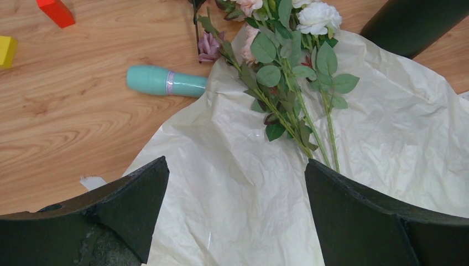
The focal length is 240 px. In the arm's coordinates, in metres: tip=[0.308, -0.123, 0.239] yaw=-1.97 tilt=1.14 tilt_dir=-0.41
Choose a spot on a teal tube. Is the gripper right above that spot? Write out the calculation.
Teal tube: pixel (152, 80)
Where the gripper would land: (232, 182)
Offset right in the picture ~ -0.122 m
Offset up in the picture ~ 0.145 m
Picture right, in the arm's axes = (cos(yaw), sin(yaw)) = (cos(-1.97), sin(-1.97)) = (-0.389, -0.921)
Picture up, in the arm's axes = (-sin(yaw), cos(yaw)) = (0.921, -0.389)
Move = offset right * picture right + offset up * picture up = -0.122 * (-0.389, -0.921) + 0.145 * (0.921, -0.389) = (0.181, 0.056) m
Target = tip + move = (0.308, -0.123) + (0.181, 0.056) = (0.489, -0.067) m
Length of the move = sqrt(0.181**2 + 0.056**2) = 0.189 m
Lined up (within 0.02 m)? 0.189 >= 0.02, so no
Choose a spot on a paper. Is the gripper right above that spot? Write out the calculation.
Paper: pixel (235, 221)
Where the gripper would land: (232, 182)
Offset right in the picture ~ 0.006 m
Offset up in the picture ~ -0.055 m
Picture right, in the arm's axes = (cos(yaw), sin(yaw)) = (cos(-1.97), sin(-1.97)) = (-0.389, -0.921)
Picture up, in the arm's axes = (-sin(yaw), cos(yaw)) = (0.921, -0.389)
Move = offset right * picture right + offset up * picture up = 0.006 * (-0.389, -0.921) + (-0.055) * (0.921, -0.389) = (-0.053, 0.016) m
Target = tip + move = (0.308, -0.123) + (-0.053, 0.016) = (0.255, -0.107) m
Length of the move = sqrt((-0.053)**2 + 0.016**2) = 0.055 m
Lined up (within 0.02 m)? 0.055 >= 0.02, so no
